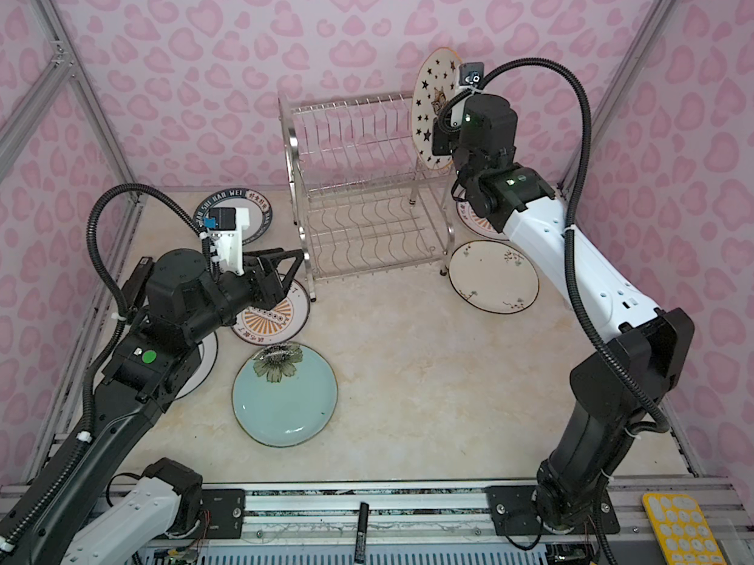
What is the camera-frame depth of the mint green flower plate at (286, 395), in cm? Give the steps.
Opposite edges: (231, 395), (340, 395)
True span: about 20.6 cm
Span in the image = 340 - 231 = 109 px
Focal length: about 450 px
Depth = focal length * true span / span in the image = 450 * 20.6 / 109 = 85.0 cm
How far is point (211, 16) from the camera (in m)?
0.92
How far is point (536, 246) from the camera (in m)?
0.55
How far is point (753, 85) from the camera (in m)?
0.73
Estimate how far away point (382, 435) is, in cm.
83.2
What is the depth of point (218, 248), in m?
0.60
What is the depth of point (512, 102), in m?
1.07
